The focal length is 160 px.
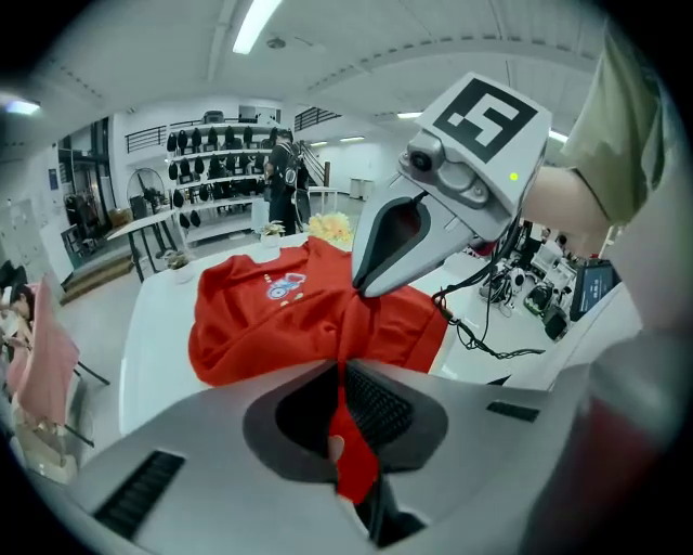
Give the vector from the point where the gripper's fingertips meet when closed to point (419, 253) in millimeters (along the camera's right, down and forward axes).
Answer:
(51, -73, 8)

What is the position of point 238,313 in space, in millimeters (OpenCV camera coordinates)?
(-185, 63, 258)

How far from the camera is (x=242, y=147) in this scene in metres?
1.889

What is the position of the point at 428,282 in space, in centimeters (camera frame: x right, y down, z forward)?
(23.7, 1.2, 42.5)

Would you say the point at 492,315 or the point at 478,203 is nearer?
the point at 478,203

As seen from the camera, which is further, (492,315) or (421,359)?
(492,315)

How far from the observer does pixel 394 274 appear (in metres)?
0.129

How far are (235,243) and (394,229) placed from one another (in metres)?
2.842

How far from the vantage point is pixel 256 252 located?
0.475 metres

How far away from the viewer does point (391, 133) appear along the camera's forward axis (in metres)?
3.998

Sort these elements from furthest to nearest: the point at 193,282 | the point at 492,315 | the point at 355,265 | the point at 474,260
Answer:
the point at 474,260 → the point at 492,315 → the point at 193,282 → the point at 355,265

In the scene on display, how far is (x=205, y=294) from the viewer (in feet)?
0.820

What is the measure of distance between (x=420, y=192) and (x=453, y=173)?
0.103 ft

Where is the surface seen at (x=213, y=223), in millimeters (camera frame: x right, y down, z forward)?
(-2414, -1019, 2512)

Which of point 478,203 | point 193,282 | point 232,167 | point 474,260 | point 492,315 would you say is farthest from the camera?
point 474,260

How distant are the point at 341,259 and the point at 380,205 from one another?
0.282 meters

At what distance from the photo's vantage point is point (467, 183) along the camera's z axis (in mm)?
84

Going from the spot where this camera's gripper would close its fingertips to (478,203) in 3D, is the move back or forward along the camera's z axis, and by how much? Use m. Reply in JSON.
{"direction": "back", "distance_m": 0.025}

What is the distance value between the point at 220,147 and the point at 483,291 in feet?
13.498

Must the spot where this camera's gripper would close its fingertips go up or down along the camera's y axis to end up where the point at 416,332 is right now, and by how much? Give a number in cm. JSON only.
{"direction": "down", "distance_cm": 4.0}

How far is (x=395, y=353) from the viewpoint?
0.756ft

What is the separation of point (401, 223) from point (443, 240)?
50 millimetres

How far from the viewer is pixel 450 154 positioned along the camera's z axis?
0.082 meters

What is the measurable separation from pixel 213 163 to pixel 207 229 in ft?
3.674

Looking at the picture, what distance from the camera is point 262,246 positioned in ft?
1.649

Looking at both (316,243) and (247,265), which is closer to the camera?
(247,265)

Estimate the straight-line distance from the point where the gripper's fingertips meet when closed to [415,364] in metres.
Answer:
0.170
